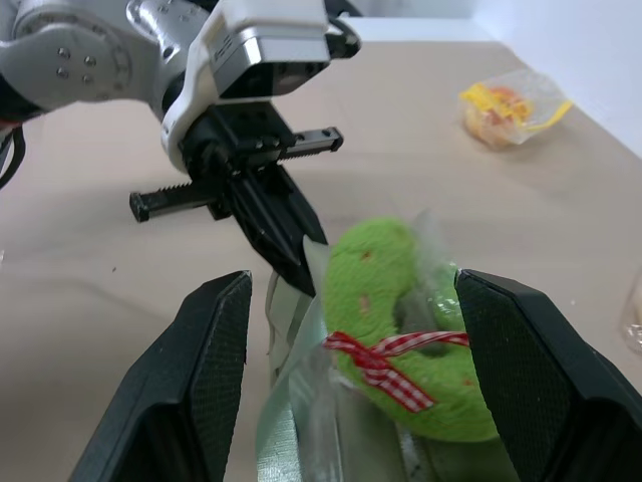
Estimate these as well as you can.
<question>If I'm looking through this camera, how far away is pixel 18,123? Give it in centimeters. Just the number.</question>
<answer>23</answer>
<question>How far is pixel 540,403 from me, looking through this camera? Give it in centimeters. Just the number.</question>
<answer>7</answer>
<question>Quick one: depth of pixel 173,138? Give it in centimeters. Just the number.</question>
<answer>19</answer>
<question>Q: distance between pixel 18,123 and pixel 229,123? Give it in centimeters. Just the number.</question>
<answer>14</answer>
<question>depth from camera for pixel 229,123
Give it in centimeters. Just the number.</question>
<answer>18</answer>
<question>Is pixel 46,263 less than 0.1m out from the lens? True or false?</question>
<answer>False</answer>
